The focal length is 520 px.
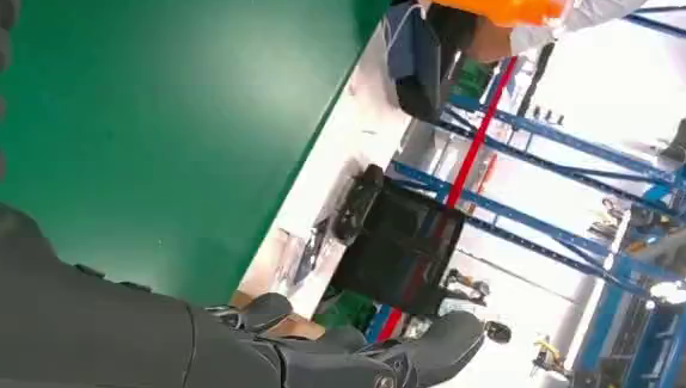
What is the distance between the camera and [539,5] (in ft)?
2.25

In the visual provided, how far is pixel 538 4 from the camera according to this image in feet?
2.25

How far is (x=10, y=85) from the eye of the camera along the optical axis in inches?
13.33

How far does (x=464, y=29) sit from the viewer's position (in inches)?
45.14
